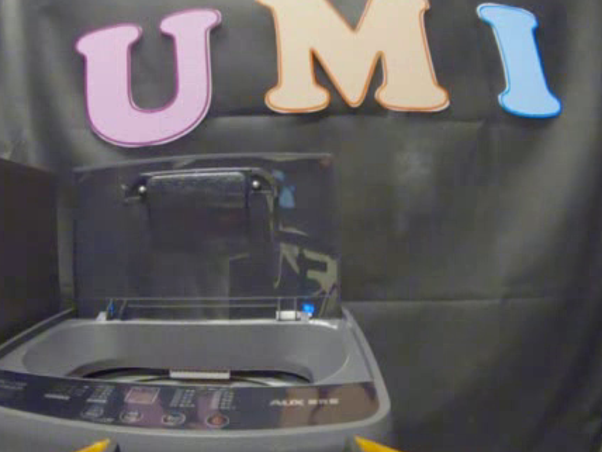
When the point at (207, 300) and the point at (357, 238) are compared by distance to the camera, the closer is the point at (207, 300).
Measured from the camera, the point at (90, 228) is 54.7cm away.
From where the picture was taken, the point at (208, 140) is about 76.9cm away.
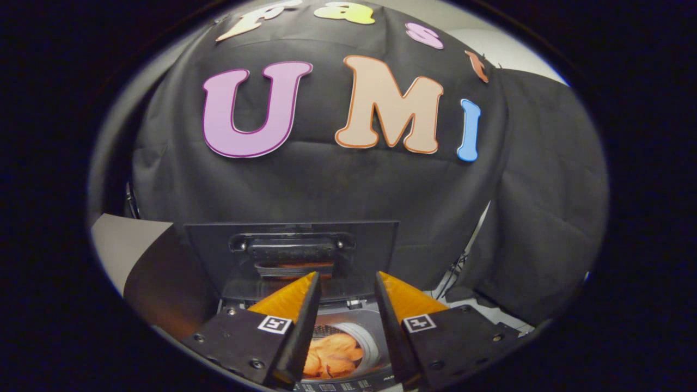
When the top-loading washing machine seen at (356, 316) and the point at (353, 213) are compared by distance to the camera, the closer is the top-loading washing machine seen at (356, 316).
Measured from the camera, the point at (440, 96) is 39.1cm away.
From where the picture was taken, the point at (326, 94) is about 32.4cm away.
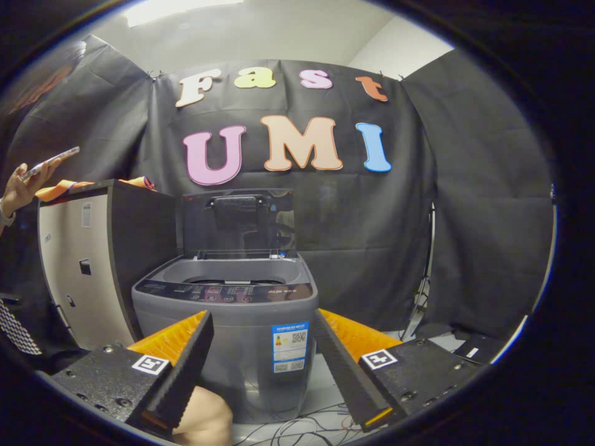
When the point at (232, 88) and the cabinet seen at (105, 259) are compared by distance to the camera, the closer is the cabinet seen at (105, 259).
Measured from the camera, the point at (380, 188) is 86.3cm away.
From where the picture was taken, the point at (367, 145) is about 85.1cm away.
